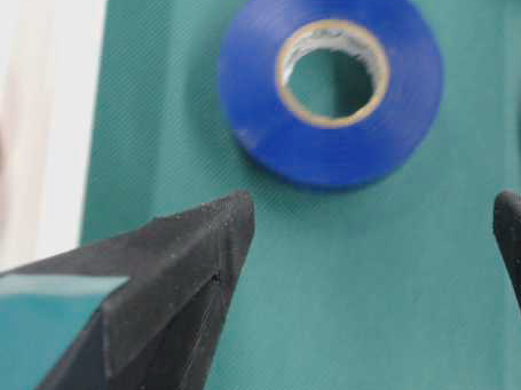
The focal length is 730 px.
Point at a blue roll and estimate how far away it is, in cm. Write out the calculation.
Pixel: (347, 12)
Edge pixels: (220, 79), (442, 79)
Size in the image = 442 - 220 = 222 px
Real size: about 7.3 cm
Distance from the camera = focal length * real size / size in the image = 730 * 7.3 / 222 = 24.0 cm
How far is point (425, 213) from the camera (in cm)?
24.9
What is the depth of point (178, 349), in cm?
13.5
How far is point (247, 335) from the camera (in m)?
0.234
